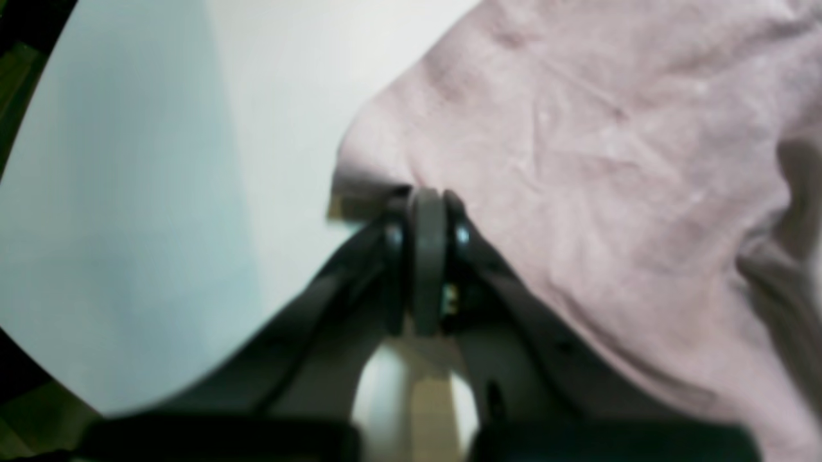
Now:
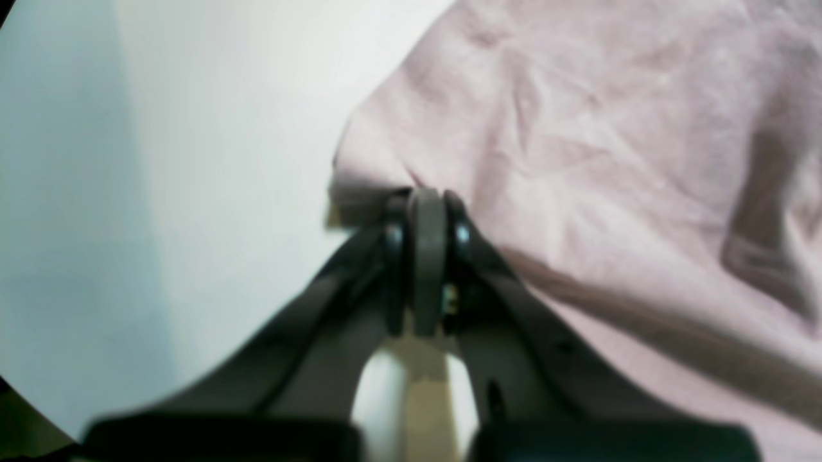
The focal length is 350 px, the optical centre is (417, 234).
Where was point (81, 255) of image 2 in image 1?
[182, 279]
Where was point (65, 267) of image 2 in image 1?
[167, 290]
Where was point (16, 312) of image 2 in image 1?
[120, 332]
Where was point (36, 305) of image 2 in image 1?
[139, 325]
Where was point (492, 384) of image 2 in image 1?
on the gripper
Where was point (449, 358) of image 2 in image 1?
hidden
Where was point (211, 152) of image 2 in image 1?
[310, 181]
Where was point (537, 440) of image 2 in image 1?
on the gripper
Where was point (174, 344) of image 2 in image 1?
hidden
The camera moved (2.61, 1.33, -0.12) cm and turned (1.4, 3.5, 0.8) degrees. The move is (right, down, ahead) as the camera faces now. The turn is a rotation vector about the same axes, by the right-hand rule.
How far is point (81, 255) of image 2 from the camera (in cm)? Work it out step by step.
Same point in image 1: (182, 279)
Lens distortion: small
With the camera's turn undone = (182, 279) rotated by (-1.4, -3.5, -0.8) degrees = (149, 294)
Shift in x = 149 - 81 = 68 px
Pixels from centre = 149 - 417 = -268 px
Depth = (focal length * move right - pixels from centre * move ahead) / shift = (350 * 2.61 - (-268) * (-0.12)) / 68 = (913.5 - 32.16) / 68 = 881.34 / 68 = 13.0 cm
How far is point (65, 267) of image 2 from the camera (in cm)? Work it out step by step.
Same point in image 1: (167, 290)
Lens distortion: small
With the camera's turn undone = (167, 290) rotated by (-1.4, -3.5, -0.8) degrees = (133, 306)
Shift in x = 133 - 65 = 68 px
Pixels from centre = 133 - 417 = -284 px
Depth = (focal length * move right - pixels from centre * move ahead) / shift = (350 * 2.61 - (-284) * (-0.12)) / 68 = (913.5 - 34.08) / 68 = 879.42 / 68 = 12.9 cm
